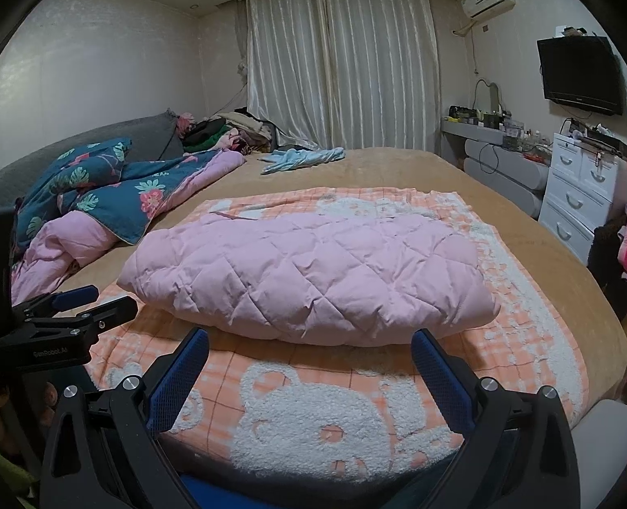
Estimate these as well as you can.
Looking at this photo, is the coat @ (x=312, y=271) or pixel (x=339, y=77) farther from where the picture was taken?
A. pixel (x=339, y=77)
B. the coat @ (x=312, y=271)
A. pixel (x=339, y=77)
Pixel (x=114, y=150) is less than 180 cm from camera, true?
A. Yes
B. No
A. Yes
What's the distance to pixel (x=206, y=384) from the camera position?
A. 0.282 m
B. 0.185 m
A. 0.282 m
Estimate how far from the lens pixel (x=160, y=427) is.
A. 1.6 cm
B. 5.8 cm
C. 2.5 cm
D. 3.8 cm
B. 5.8 cm
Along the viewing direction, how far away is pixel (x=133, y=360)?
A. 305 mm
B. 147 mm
A. 305 mm
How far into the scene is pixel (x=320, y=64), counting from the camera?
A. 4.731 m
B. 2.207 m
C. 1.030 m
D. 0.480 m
B. 2.207 m
